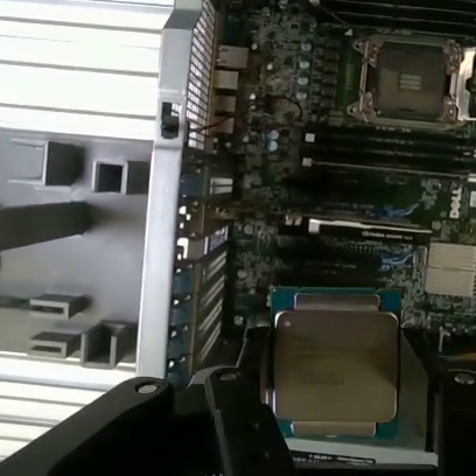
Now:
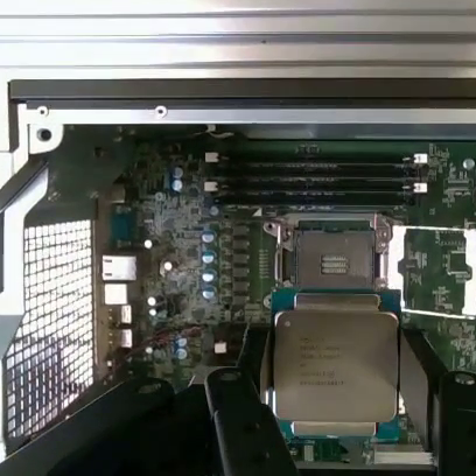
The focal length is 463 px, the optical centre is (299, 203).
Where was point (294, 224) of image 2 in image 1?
[379, 44]
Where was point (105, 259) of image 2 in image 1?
[222, 48]
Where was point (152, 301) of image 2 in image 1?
[252, 97]
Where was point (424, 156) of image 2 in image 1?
out of view
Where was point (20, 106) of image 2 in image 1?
out of view
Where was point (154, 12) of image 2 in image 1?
out of view
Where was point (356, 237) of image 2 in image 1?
[431, 59]
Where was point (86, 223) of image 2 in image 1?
[214, 10]
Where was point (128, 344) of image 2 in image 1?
[230, 131]
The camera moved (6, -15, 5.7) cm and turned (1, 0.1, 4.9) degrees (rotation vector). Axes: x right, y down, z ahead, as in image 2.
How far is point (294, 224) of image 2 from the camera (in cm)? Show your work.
In image 1: (379, 44)
Lens distortion: small
Corrected for the turn = (379, 44) rotated by (-1, -0.1, -4.9) degrees = (364, 47)
Disparity in y = 47 - 224 = -177 px
Pixels from centre = 47 - 203 = -156 px
Depth = (focal length × move down - pixels from centre × move ahead) / disparity = (463 × (-15) - (-156) × 5.7) / (-177) = (-6945 - (-889.2)) / (-177) = -6055.8 / (-177) = 34.2 cm
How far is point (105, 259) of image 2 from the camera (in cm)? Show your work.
In image 1: (222, 48)
Lens distortion: small
Corrected for the turn = (222, 48) rotated by (-1, -0.1, -4.9) degrees = (209, 64)
Disparity in y = 64 - 259 = -195 px
Pixels from centre = 64 - 203 = -139 px
Depth = (focal length × move down - pixels from centre × move ahead) / disparity = (463 × (-15) - (-139) × 5.7) / (-195) = (-6945 - (-792.3)) / (-195) = -6152.7 / (-195) = 31.6 cm
